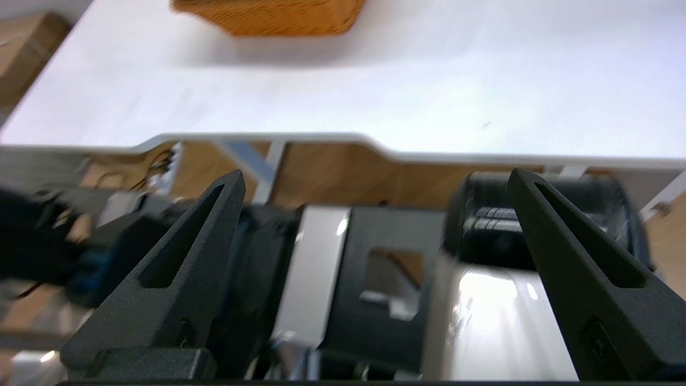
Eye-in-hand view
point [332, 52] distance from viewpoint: 50 centimetres
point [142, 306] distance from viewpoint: 7 centimetres
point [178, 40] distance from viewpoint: 66 centimetres
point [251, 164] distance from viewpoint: 127 centimetres
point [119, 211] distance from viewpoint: 48 centimetres
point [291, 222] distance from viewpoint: 39 centimetres
